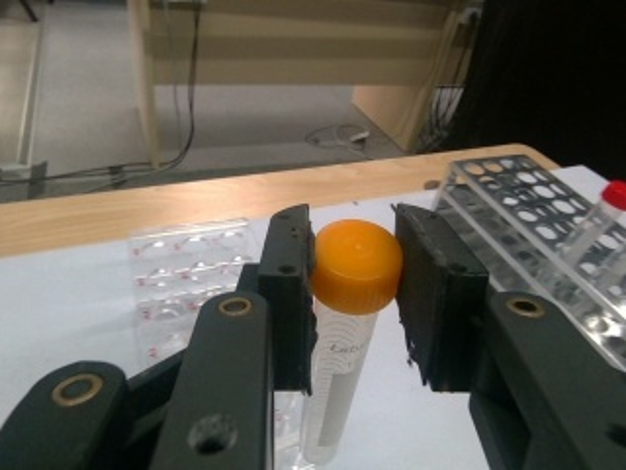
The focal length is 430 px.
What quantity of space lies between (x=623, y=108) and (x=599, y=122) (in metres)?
0.069

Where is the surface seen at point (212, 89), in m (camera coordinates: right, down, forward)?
(-0.544, -0.788, 2.287)

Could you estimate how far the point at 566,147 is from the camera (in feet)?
4.193

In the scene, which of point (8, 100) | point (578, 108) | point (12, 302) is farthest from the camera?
point (8, 100)

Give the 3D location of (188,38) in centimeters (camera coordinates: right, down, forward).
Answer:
(-39.4, -62.4, 133.9)

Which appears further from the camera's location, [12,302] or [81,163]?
[81,163]

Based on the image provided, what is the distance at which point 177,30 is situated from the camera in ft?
4.312

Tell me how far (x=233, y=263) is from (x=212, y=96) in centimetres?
213.6

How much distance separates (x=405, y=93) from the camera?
6.314 ft

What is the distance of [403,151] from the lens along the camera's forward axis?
2.009 meters

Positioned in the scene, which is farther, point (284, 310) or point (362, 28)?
point (362, 28)

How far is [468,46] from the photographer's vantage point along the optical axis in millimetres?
1747

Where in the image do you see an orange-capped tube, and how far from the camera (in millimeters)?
(351, 294), 101 millimeters

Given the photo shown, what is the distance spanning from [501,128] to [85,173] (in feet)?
4.943

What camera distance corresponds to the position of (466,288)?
0.078 metres

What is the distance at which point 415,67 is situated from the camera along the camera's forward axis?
1756 millimetres

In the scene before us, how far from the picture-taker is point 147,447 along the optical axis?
6.1 centimetres

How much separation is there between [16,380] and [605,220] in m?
0.401
